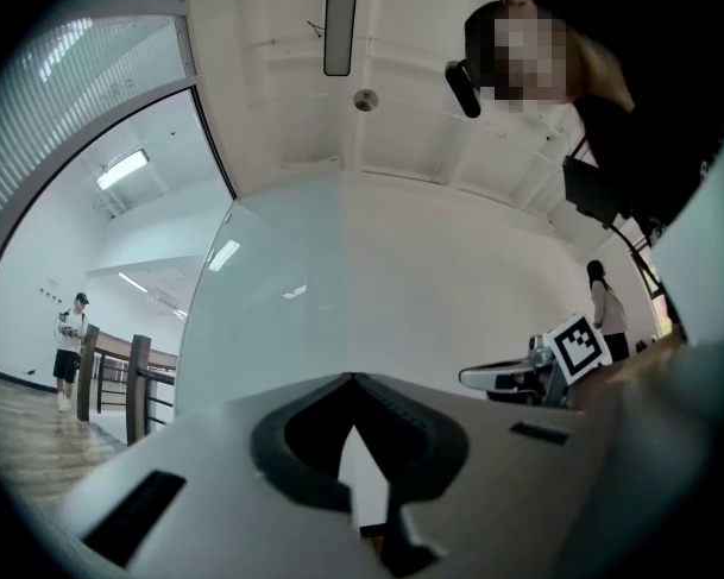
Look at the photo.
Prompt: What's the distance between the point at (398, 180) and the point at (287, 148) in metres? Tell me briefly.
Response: Just about 1.639 m.

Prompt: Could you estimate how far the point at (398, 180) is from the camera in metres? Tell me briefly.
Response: Looks like 2.281 m.

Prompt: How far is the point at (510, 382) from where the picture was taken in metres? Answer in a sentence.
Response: I'd estimate 0.184 m.

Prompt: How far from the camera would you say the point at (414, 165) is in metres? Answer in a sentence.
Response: The camera is 2.274 m from the point at (414, 165).

